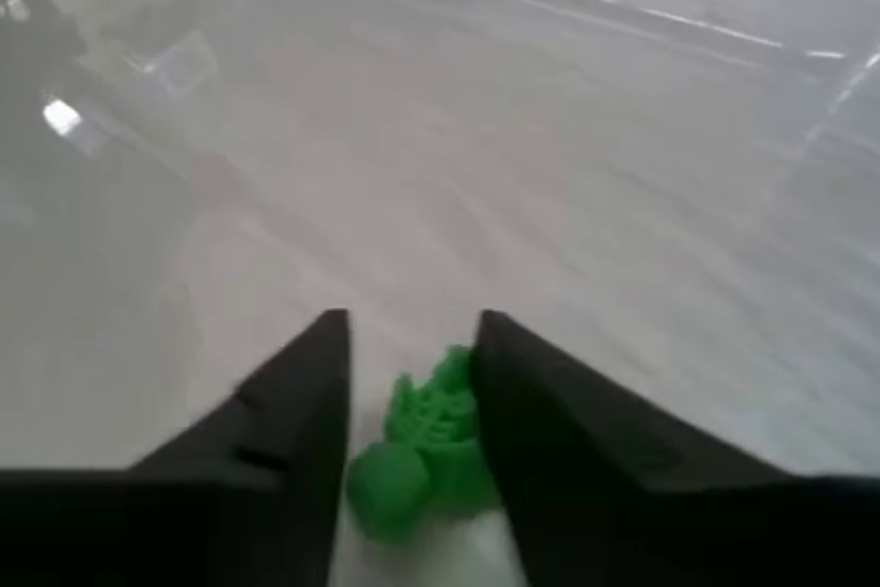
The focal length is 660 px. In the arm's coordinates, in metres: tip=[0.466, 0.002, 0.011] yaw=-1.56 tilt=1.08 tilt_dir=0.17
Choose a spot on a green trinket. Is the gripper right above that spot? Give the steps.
Green trinket: pixel (423, 447)
Where the gripper would land: (424, 363)
Error right in the picture ≈ -0.001 m
Error up in the picture ≈ -0.015 m
Picture right, in the arm's axes = (cos(yaw), sin(yaw)) = (cos(-1.56), sin(-1.56)) = (0.011, -1.000)
Picture up, in the arm's axes = (-sin(yaw), cos(yaw)) = (1.000, 0.011)
Move = error right × picture right + error up × picture up = -0.001 × (0.011, -1.000) + (-0.015) × (1.000, 0.011) = (-0.015, 0.001) m
New position = tip + move = (0.466, 0.002) + (-0.015, 0.001) = (0.451, 0.003) m
Distance to move = √((-0.015)² + 0.001²) = 0.015 m
Lined up (within 0.02 m)? 0.015 < 0.02, so yes
